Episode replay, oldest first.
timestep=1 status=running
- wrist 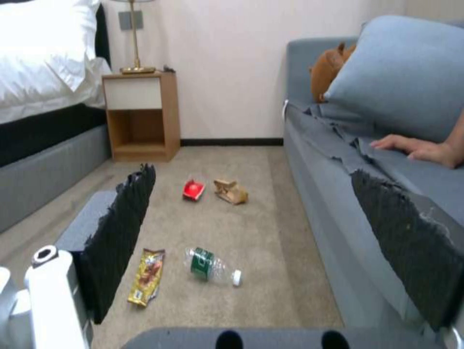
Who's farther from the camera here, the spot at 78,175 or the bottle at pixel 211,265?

The spot at 78,175

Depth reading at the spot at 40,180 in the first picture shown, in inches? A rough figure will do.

Around 43 inches

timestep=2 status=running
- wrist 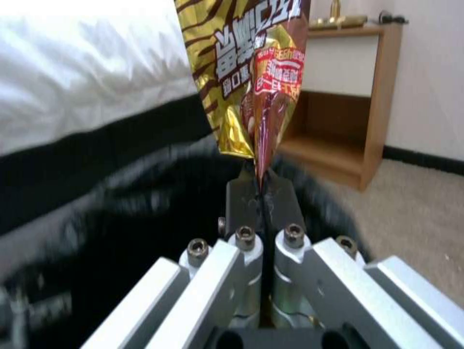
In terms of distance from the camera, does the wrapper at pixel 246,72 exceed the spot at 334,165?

No

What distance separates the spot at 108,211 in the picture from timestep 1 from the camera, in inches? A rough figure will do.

Around 3 inches

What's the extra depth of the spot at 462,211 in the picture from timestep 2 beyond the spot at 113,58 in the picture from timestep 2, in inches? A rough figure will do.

Around 9 inches

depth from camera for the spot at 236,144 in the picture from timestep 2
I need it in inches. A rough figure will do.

Around 5 inches

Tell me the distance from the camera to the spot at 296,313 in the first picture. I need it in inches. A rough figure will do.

Around 24 inches

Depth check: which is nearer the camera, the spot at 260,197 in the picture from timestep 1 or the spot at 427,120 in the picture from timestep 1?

The spot at 427,120 in the picture from timestep 1

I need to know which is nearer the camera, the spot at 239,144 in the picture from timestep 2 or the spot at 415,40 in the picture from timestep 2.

The spot at 239,144 in the picture from timestep 2

